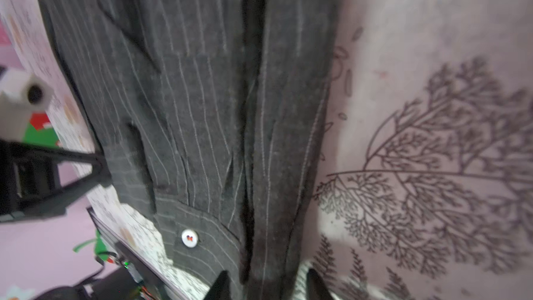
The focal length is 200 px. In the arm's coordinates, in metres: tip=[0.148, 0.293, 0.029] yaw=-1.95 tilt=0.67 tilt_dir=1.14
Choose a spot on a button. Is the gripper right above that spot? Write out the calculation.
Button: pixel (189, 238)
Going straight down, the gripper lands at: (272, 274)
Gap right in the picture: about -0.077 m
Gap up in the picture: about -0.021 m (measured in the arm's xy plane; from this camera angle, the point appears above the landing spot)
Picture right, in the arm's axes = (cos(yaw), sin(yaw)) = (cos(-1.95), sin(-1.95)) = (-0.370, -0.929)
Picture up, in the arm's axes = (-sin(yaw), cos(yaw)) = (0.929, -0.370)
Move = gap right * picture right + gap up * picture up = -0.077 * (-0.370, -0.929) + (-0.021) * (0.929, -0.370) = (0.009, 0.079) m
Goal = tip + move = (0.148, 0.293) + (0.009, 0.079) = (0.157, 0.372) m
Distance to move = sqrt(0.009^2 + 0.079^2) = 0.080 m
Lined up (within 0.02 m)? 0.080 >= 0.02, so no
